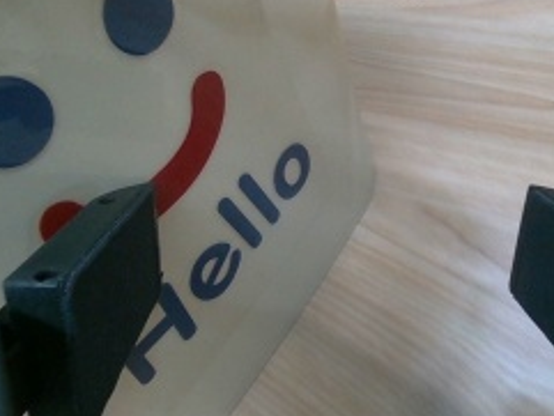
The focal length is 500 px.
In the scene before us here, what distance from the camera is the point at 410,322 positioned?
0.15 m

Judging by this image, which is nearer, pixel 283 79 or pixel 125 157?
pixel 125 157

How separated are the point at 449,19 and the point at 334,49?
4.13 inches

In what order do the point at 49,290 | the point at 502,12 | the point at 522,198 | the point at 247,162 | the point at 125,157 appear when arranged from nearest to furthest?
the point at 49,290
the point at 125,157
the point at 247,162
the point at 522,198
the point at 502,12

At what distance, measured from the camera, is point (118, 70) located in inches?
3.47

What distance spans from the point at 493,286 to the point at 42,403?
12.1 centimetres

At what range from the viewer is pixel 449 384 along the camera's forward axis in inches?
5.21

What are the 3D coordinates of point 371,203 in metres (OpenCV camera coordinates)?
(0.033, -0.002, 0.177)

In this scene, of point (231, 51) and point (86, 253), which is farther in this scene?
point (231, 51)

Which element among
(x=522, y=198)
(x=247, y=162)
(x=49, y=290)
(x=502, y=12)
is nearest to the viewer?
(x=49, y=290)

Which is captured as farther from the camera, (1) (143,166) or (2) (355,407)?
(2) (355,407)

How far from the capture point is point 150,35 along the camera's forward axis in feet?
0.30

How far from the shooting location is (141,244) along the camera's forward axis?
0.09 meters

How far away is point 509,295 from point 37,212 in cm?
12.2

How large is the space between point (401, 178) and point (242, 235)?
0.257 feet

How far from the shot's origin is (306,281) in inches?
6.29

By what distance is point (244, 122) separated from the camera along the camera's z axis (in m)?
0.12

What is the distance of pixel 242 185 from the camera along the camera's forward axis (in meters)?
0.12

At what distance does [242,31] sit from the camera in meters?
0.11

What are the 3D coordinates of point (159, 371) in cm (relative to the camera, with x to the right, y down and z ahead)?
(-2.5, 3.4, 10.7)

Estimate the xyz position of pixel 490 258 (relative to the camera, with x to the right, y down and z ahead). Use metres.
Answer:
(0.064, 0.015, 0.149)

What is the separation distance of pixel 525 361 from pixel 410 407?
0.105ft

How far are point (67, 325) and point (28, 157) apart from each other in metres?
0.03
